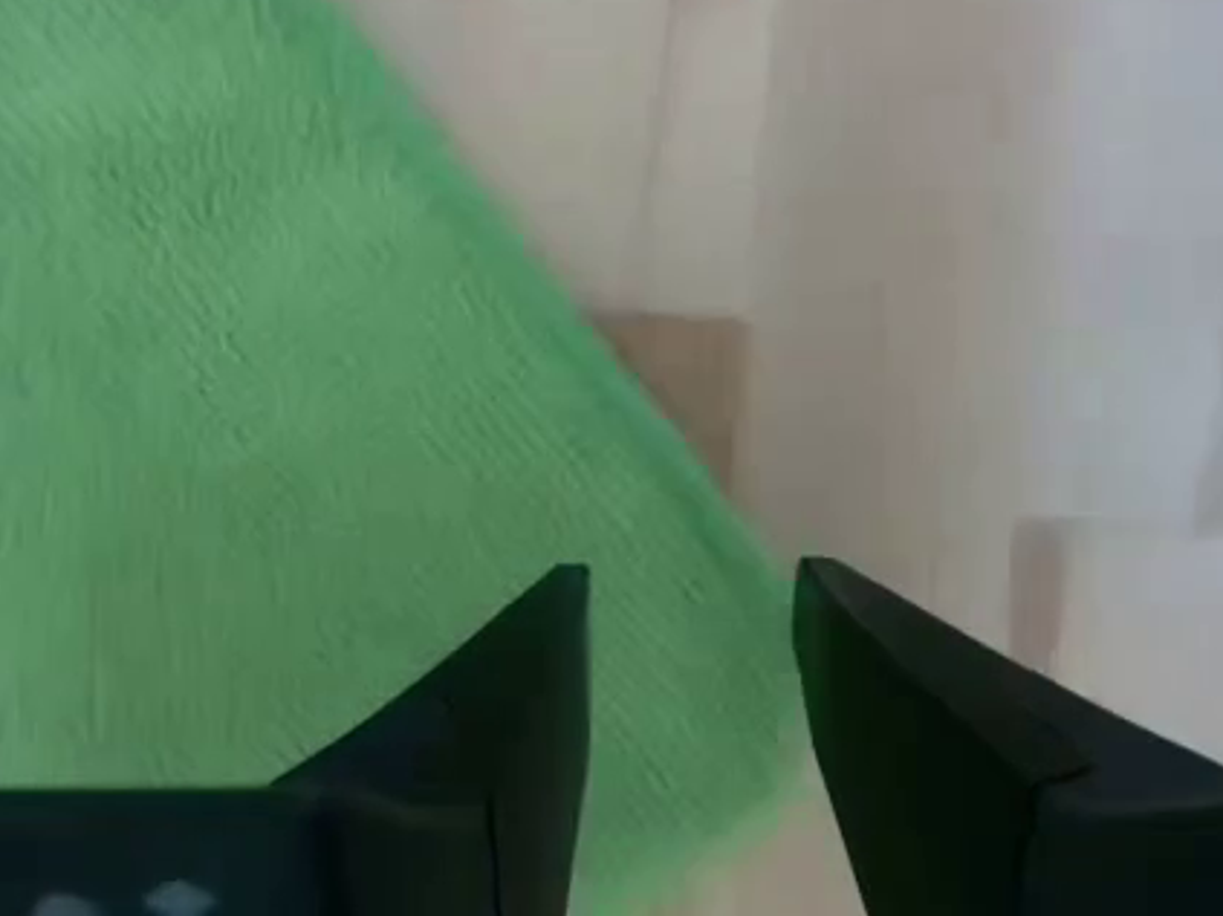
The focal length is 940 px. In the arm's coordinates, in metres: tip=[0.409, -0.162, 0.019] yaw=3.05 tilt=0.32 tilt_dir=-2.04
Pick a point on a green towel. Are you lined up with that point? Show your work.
Green towel: at (160, 414)
Going straight down, the gripper lands at: (658, 572)
Gap right in the picture ≈ -0.065 m
Gap up in the picture ≈ 0.022 m
Picture right, in the arm's axes = (cos(yaw), sin(yaw)) = (cos(3.05), sin(3.05)) = (-0.996, 0.091)
Picture up, in the arm's axes = (-sin(yaw), cos(yaw)) = (-0.091, -0.996)
Move = gap right * picture right + gap up * picture up = -0.065 * (-0.996, 0.091) + 0.022 * (-0.091, -0.996) = (0.063, -0.028) m
Goal = tip + move = (0.409, -0.162) + (0.063, -0.028) = (0.472, -0.190) m
Distance to move = sqrt(0.063^2 + (-0.028)^2) = 0.069 m
Lined up (within 0.02 m)? 0.069 >= 0.02, so no
